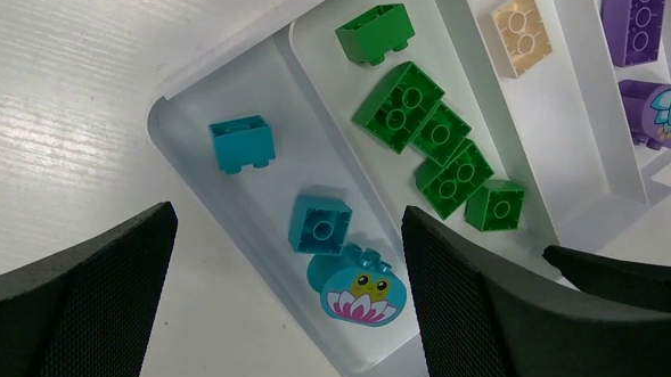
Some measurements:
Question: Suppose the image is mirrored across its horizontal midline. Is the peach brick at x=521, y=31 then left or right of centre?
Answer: right

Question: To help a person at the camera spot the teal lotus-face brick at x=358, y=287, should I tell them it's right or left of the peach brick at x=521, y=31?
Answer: left

